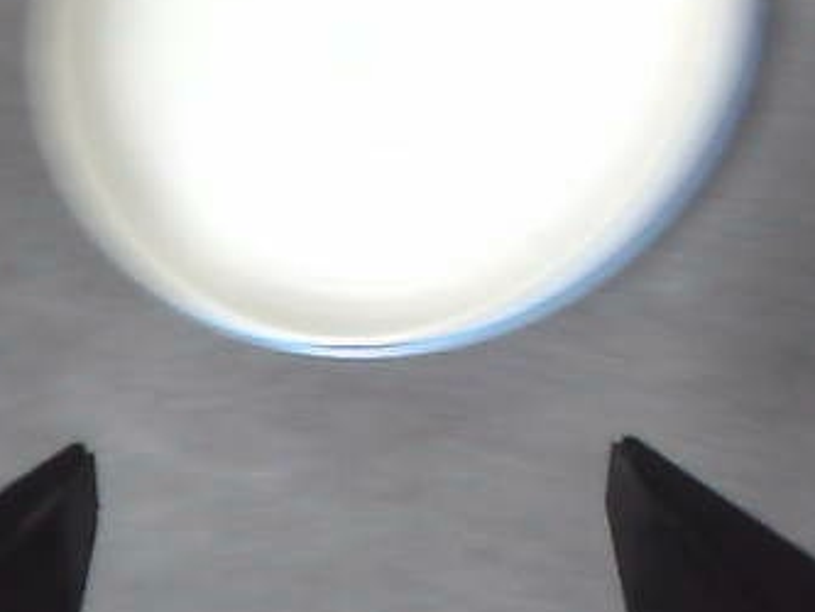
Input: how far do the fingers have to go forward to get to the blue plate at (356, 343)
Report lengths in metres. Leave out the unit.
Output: 0.17
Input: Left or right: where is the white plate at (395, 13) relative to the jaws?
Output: right
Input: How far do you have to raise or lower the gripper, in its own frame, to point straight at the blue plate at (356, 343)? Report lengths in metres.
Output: down: 0.07
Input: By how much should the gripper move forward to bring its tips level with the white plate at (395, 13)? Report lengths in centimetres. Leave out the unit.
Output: 24
